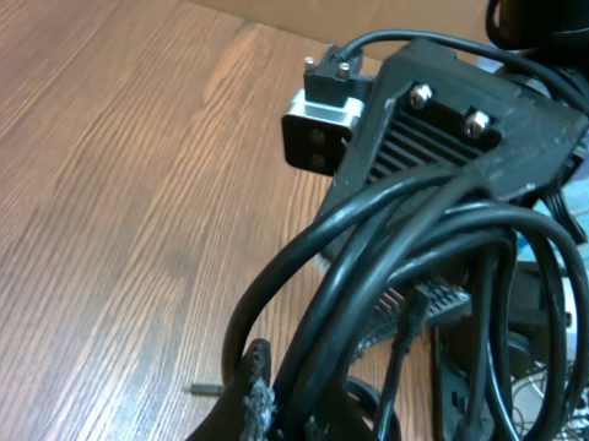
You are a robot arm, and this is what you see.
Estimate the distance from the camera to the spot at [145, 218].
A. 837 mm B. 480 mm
B. 480 mm
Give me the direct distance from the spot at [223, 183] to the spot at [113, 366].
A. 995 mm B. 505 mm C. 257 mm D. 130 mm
C. 257 mm
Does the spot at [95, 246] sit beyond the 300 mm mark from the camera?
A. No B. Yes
B. Yes
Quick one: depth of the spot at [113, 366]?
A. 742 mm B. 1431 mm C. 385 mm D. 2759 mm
C. 385 mm
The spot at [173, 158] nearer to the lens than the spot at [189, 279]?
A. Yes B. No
B. No
